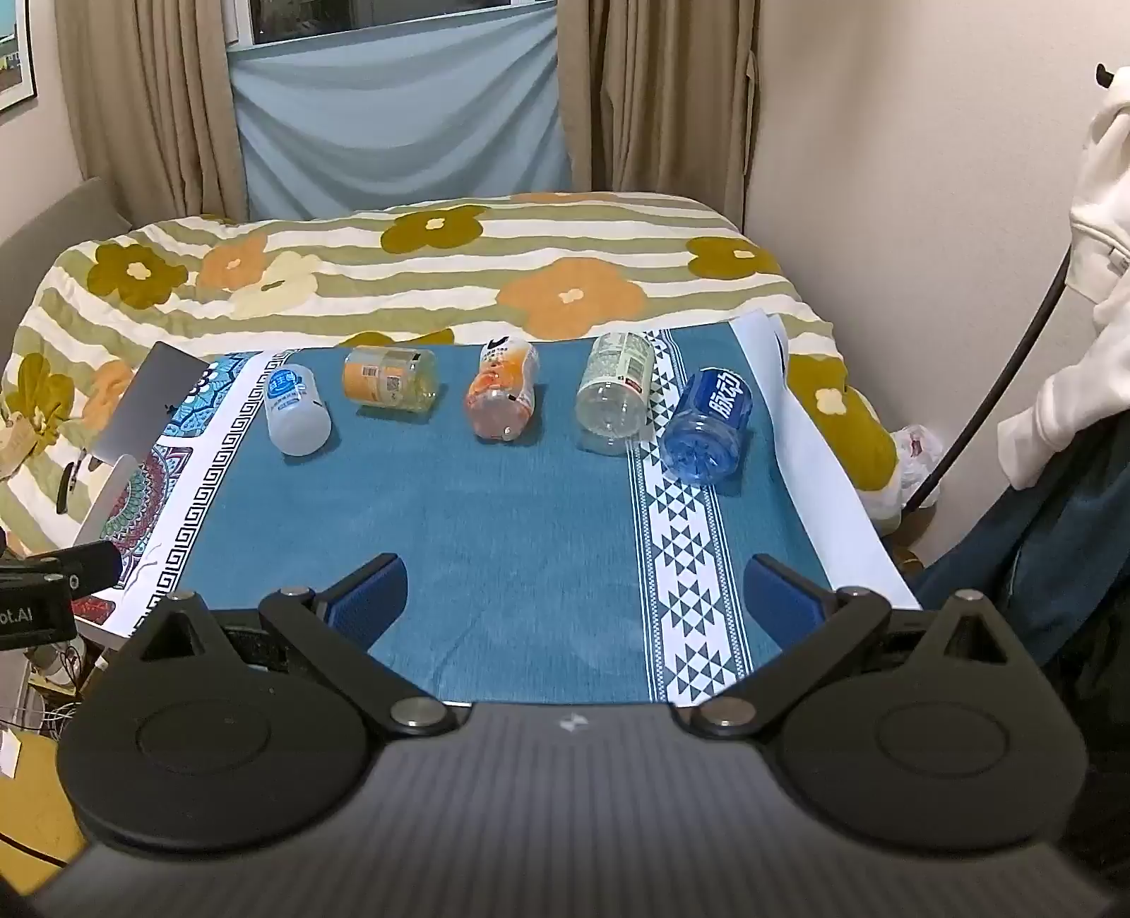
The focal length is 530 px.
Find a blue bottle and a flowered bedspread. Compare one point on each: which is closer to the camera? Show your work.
Blue bottle: at (704, 435), depth ≈ 40.2 cm
Flowered bedspread: at (539, 265), depth ≈ 109.4 cm
Compare the depths: 40.2 < 109.4
Answer: blue bottle
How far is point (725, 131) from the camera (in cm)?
137.8
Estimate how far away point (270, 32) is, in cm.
112.8
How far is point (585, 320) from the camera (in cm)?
95.1
